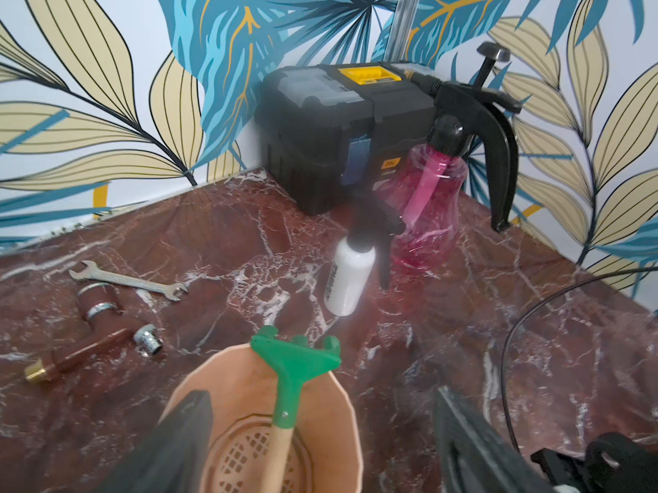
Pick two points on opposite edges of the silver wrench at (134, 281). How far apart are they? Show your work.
True size ≈ 13.6 cm
Endpoints: (81, 270), (187, 292)
Size in the image = √((187 - 81)² + (292 - 270)²) = 108 px
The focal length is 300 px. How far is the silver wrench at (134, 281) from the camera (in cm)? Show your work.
Distance from the camera = focal length · true size / size in the image = 300 · 13.6 / 108 = 37.8 cm
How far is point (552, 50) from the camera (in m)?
0.541
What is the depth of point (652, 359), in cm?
44.8
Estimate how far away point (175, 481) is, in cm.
7.6
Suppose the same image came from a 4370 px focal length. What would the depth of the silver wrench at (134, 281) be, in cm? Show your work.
Distance from the camera = focal length · true size / size in the image = 4370 · 13.6 / 108 = 550.3 cm
